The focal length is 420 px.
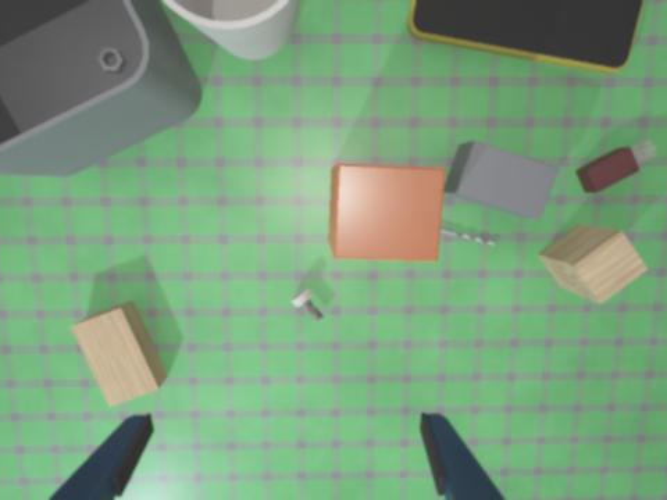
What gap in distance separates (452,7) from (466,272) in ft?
0.555

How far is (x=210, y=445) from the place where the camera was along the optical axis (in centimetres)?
30.2

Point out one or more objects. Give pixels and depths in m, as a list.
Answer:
- nut (107, 56): 0.253 m
- bin (25, 79): 0.255 m
- block (385, 211): 0.210 m
- bolt (307, 303): 0.279 m

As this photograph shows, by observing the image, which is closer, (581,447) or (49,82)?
(49,82)

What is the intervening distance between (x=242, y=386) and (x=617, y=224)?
0.936 ft

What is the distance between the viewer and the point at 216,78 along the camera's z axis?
26.3cm

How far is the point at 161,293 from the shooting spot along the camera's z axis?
28.3 centimetres

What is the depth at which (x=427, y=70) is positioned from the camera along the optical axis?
27.0 centimetres

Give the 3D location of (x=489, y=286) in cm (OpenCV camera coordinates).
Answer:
(10.9, 2.6, 29.4)

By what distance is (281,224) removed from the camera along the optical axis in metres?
0.280

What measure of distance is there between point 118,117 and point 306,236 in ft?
0.429

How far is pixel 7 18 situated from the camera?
9.11 inches

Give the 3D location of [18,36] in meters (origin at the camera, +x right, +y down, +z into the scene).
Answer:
(-0.193, -0.131, 0.250)

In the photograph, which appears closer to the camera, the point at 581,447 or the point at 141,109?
the point at 141,109

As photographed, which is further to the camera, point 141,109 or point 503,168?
point 503,168

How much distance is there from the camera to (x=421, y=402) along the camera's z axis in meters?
0.305

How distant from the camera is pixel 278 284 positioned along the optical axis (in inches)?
11.27

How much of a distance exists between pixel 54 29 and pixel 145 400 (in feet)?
0.820
